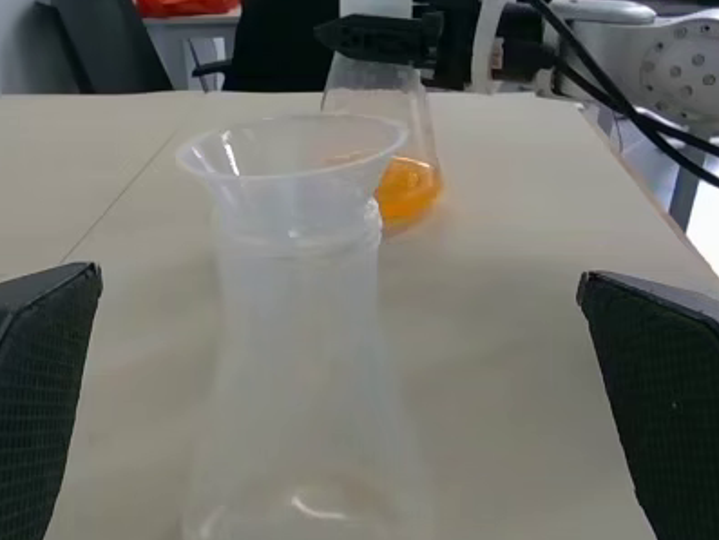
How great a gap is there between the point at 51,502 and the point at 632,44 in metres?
0.365

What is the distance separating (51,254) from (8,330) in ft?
1.388

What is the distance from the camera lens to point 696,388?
0.254 ft

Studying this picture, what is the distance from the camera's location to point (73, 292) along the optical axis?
0.279 ft

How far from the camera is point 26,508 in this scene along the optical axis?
0.231 ft

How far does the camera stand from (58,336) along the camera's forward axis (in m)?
0.080

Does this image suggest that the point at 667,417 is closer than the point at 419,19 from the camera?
Yes

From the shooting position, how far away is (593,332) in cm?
10.3

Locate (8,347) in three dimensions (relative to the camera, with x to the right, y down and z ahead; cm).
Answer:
(-3.4, 0.8, 6.7)

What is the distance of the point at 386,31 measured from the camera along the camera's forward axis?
382mm

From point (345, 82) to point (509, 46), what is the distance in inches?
3.58

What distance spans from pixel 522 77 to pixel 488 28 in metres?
0.032

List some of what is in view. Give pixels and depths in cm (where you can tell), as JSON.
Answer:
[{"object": "funnel", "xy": [292, 154]}, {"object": "bottle", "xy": [303, 426]}, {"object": "conical flask", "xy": [384, 82], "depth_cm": 39.9}]

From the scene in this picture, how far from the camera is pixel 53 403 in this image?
3.07 inches

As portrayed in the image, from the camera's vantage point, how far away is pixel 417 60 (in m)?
0.386

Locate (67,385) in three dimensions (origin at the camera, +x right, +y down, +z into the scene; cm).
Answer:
(-3.5, 1.4, 8.3)
